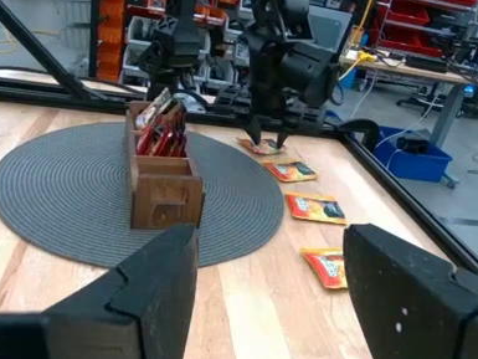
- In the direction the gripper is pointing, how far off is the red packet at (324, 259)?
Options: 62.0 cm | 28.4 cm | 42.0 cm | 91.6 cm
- 28.4 cm
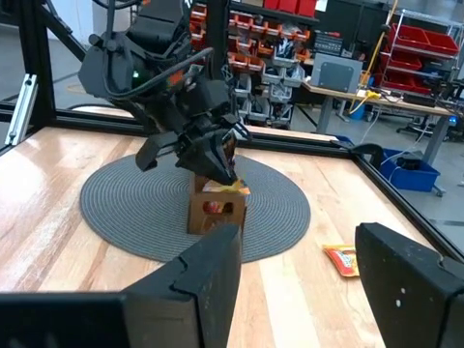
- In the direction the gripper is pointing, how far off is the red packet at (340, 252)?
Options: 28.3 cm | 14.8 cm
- 28.3 cm
